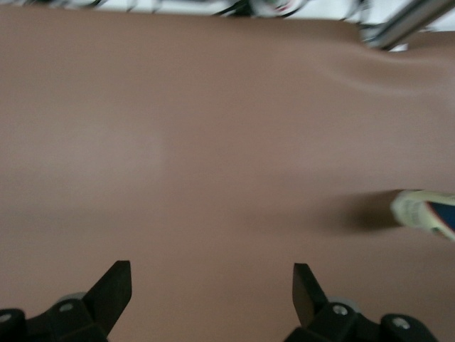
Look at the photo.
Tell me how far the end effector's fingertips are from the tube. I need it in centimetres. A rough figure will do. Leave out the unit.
42

